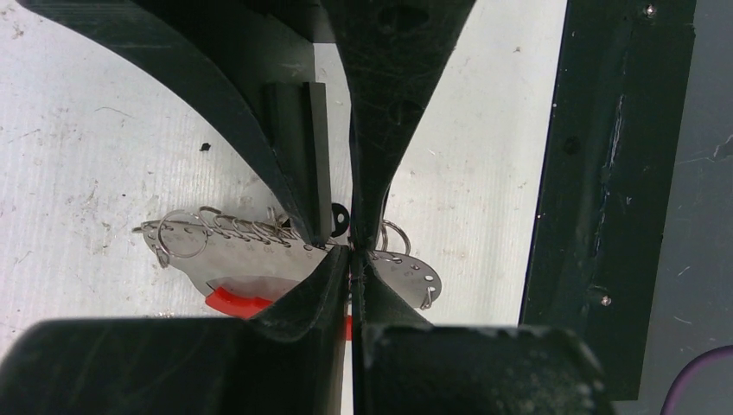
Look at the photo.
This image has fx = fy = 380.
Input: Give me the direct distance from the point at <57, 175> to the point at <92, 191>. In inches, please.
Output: 0.7
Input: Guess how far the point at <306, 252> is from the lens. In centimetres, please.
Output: 17.8
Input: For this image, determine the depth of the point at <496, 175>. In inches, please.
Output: 10.9
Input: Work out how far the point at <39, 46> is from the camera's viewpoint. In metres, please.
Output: 0.197
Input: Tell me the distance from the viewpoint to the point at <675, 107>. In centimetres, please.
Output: 31.8
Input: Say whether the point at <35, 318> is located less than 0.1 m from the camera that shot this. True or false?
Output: False
